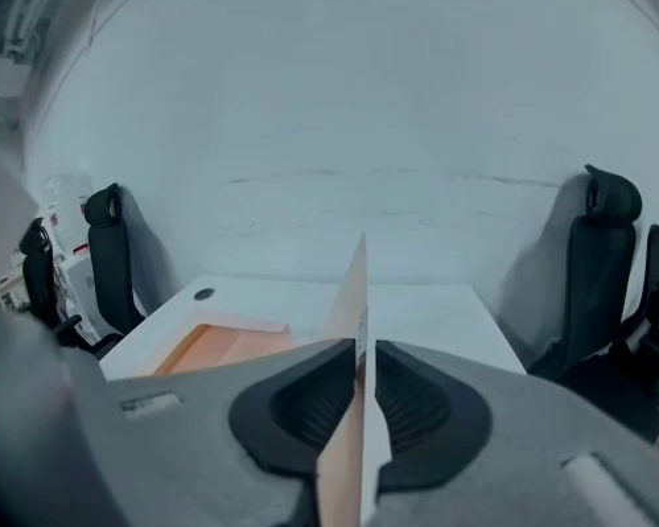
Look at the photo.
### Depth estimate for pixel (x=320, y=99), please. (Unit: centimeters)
40.1 cm from the camera.

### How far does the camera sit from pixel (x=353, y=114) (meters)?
Estimated at 0.401 m.

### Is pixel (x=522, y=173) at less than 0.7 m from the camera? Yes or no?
Yes

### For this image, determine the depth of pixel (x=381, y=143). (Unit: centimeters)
Depth: 41.8 cm.

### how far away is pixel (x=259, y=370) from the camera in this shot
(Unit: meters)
It's roughly 0.076 m from the lens.

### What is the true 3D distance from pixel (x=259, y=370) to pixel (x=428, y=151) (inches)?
I'd say 20.6 in.

